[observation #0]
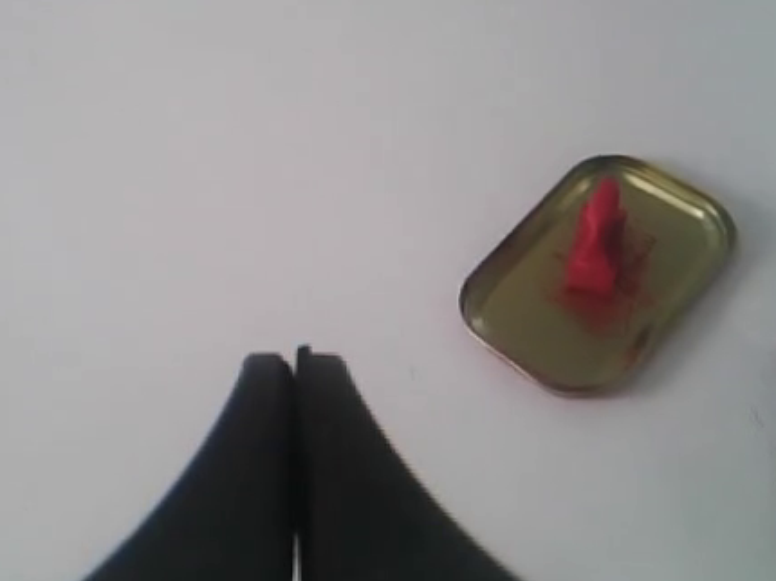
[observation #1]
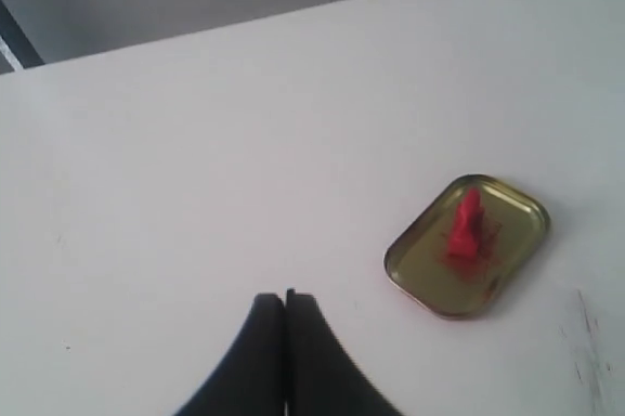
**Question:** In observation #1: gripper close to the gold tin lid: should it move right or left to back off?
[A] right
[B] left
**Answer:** B

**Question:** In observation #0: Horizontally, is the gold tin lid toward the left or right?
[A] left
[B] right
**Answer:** B

